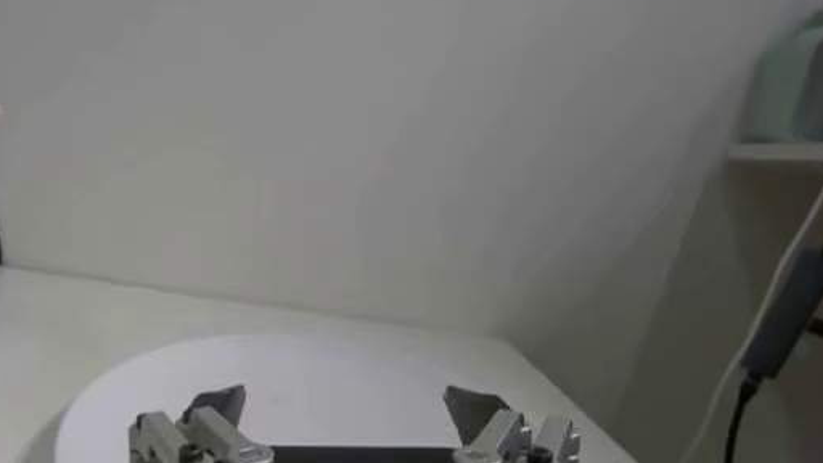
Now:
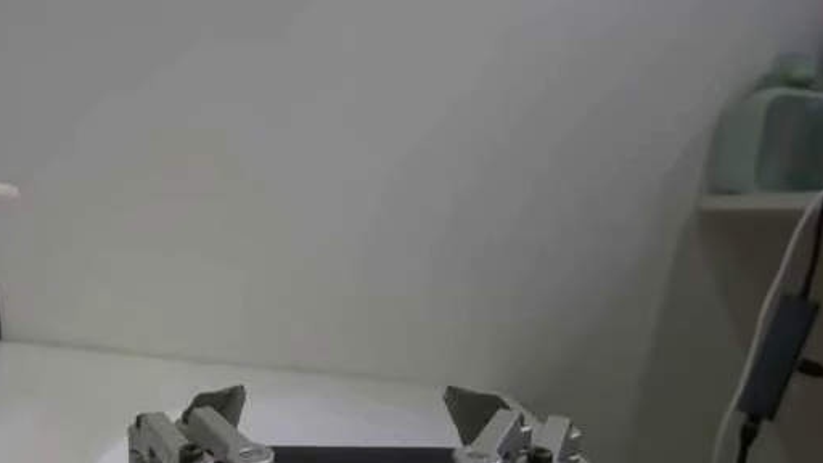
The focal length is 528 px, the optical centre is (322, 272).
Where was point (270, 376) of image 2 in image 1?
[268, 314]
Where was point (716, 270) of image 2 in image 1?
[735, 224]
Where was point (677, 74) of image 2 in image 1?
[720, 8]
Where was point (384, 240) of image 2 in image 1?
[392, 178]
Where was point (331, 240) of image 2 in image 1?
[337, 176]
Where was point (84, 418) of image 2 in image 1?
[80, 346]
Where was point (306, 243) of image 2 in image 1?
[310, 179]
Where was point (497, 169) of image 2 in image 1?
[514, 108]
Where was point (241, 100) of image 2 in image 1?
[247, 23]
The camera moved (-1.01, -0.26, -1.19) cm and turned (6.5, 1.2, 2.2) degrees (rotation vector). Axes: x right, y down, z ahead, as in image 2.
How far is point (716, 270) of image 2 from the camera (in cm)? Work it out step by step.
In image 1: (735, 224)
Lens distortion: small
With the camera's turn undone = (735, 224) rotated by (-6.5, -1.2, -2.2) degrees = (714, 269)
Disparity in x = 714 - 716 = -2 px, too small to triangulate
Depth ~ 67.7 cm
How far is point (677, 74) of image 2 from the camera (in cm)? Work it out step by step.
In image 1: (720, 8)
Lens distortion: small
With the camera's turn undone = (720, 8) rotated by (-6.5, -1.2, -2.2) degrees = (676, 69)
Disparity in y = 69 - 74 = -5 px, too small to triangulate
Depth ~ 63.5 cm
